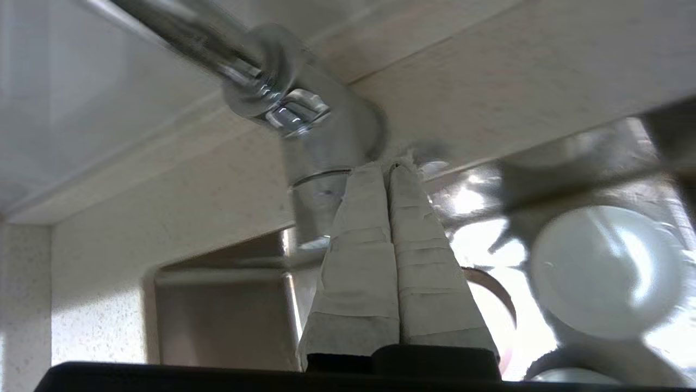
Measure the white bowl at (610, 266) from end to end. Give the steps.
True size ≈ 13.3 cm
Endpoints: (567, 325), (647, 217)
Size in the image = √((647 − 567)² + (325 − 217)²) = 134 px
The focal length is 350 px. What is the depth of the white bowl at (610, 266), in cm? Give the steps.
Depth = focal length × true size / size in the image = 350 × 13.3 / 134 = 34.7 cm
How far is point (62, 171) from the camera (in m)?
0.361
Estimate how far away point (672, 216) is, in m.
0.335
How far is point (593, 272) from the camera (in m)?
0.358
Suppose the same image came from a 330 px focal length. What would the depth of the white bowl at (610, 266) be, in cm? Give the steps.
Depth = focal length × true size / size in the image = 330 × 13.3 / 134 = 32.8 cm
